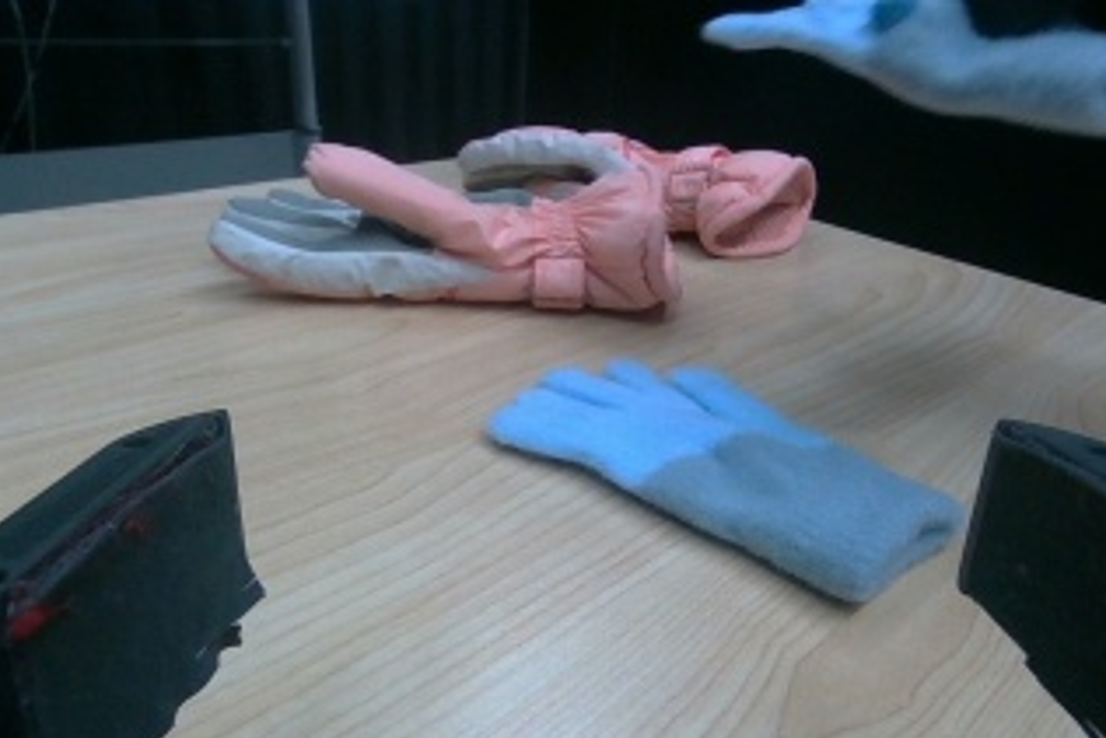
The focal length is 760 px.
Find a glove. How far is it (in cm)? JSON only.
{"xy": [684, 442], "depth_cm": 22.8}
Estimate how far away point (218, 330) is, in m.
0.310
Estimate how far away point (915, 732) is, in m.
0.158
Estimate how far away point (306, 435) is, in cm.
24.4
